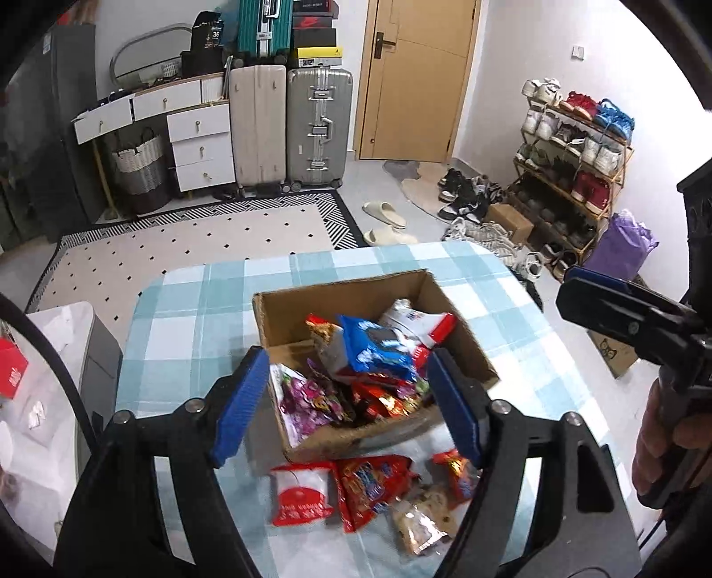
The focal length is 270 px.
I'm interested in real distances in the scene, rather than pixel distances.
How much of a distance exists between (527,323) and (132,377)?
0.636 metres

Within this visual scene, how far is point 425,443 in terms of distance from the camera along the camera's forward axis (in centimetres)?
26.8

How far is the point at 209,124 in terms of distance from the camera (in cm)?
112.3

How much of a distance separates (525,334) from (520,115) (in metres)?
1.907

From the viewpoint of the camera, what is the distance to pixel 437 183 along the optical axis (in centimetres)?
185.8

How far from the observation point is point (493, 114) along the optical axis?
168.5 cm

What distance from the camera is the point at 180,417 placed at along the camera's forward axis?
0.220 feet

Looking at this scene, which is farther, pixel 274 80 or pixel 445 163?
pixel 445 163

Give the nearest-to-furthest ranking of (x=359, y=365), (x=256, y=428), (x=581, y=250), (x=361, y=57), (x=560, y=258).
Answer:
(x=359, y=365)
(x=256, y=428)
(x=581, y=250)
(x=560, y=258)
(x=361, y=57)

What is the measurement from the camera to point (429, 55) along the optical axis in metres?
1.526

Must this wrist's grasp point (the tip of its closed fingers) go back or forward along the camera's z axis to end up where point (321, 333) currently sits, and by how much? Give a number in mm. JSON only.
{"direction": "forward", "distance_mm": 156}

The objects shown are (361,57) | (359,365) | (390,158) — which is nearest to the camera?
(359,365)

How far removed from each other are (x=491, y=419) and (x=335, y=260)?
16.72 inches

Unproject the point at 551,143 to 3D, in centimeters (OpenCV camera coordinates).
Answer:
(109.7, -73.5, 104.4)

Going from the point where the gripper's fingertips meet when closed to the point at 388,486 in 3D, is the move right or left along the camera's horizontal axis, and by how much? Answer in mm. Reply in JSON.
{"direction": "right", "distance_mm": 37}

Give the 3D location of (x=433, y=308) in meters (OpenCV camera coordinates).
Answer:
(0.100, 0.035, 0.316)

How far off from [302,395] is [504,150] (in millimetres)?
2200

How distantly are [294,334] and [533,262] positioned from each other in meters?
1.212

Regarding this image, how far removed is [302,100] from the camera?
119.5 centimetres

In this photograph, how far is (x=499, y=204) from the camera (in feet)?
4.544

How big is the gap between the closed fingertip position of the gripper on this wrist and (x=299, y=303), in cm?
16.9

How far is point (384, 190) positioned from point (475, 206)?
1.895 feet

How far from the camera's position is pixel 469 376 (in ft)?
0.859

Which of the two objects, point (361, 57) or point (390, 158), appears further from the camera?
point (390, 158)

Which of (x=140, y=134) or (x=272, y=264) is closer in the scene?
(x=272, y=264)

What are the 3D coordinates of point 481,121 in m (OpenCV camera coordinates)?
(1.117, -1.336, 1.836)

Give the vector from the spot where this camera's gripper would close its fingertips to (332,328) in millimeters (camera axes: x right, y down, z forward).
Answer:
(-17, 16, 154)
